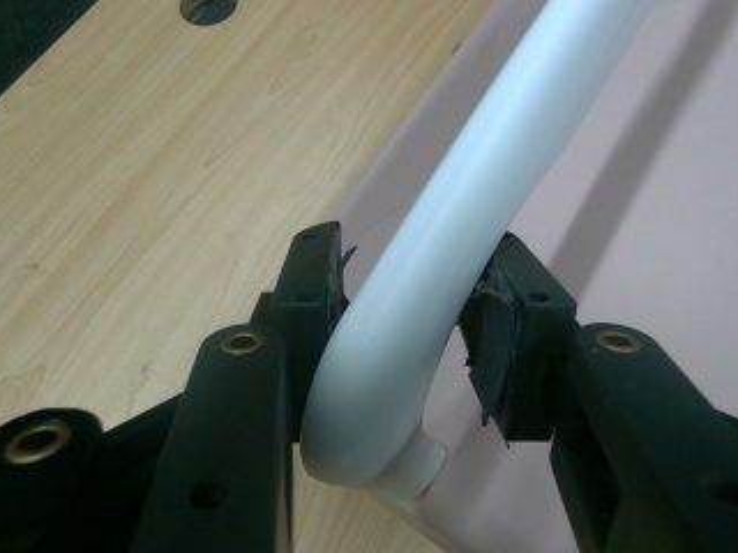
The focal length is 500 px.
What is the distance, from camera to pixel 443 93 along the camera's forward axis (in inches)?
9.41

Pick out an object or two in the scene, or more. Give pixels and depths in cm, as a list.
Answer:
- tabletop (109, 197): 36.3 cm
- pink lid (711, 231): 21.6 cm

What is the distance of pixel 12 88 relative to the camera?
0.400 m

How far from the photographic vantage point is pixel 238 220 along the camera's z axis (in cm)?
35.3

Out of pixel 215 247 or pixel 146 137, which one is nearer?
pixel 215 247

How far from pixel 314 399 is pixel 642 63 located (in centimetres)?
24.4

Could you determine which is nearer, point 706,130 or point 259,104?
point 706,130

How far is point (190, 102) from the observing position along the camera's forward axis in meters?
0.387

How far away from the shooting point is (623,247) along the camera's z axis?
0.219 metres

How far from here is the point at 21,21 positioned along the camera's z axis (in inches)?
50.58

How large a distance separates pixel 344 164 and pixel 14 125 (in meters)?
0.263

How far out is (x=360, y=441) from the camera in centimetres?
9.0

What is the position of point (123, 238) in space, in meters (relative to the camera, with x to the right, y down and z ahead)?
(-0.173, -0.027, 0.352)

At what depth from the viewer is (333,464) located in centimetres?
9.2

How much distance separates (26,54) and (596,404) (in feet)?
5.234

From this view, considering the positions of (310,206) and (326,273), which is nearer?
(326,273)

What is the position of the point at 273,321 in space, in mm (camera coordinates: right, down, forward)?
(-16, 8, 86)

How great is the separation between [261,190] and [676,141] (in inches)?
10.04
